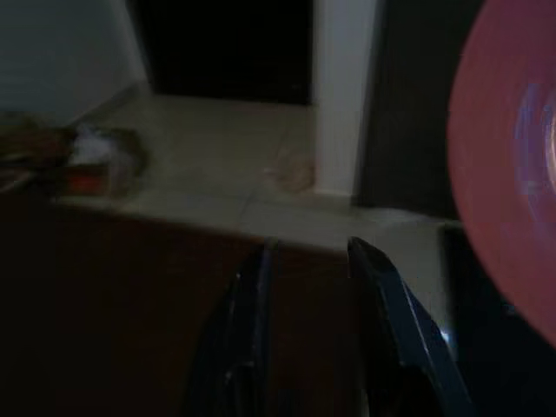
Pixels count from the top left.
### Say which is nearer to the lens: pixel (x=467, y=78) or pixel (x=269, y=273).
Pixel (x=269, y=273) is closer to the camera.

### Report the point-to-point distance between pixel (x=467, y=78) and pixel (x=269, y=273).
Best guess: 5.4 inches.

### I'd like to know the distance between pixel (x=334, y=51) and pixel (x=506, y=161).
Around 36.6 inches, point to point.

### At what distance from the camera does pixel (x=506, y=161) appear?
6.8 inches.

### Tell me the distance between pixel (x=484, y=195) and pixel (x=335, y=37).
It comes to 36.8 inches.

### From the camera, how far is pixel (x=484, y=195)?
Depth: 6.7 inches.

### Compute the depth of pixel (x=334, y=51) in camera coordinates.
About 39.5 inches from the camera.

